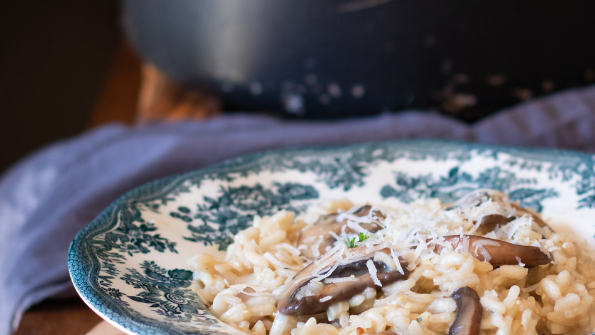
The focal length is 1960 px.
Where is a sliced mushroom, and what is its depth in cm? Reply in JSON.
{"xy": [336, 281], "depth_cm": 65.7}
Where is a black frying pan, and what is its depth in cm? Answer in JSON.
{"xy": [390, 12], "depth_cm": 84.9}
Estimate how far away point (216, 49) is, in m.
0.89
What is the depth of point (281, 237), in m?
0.70
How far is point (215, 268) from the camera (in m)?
0.69
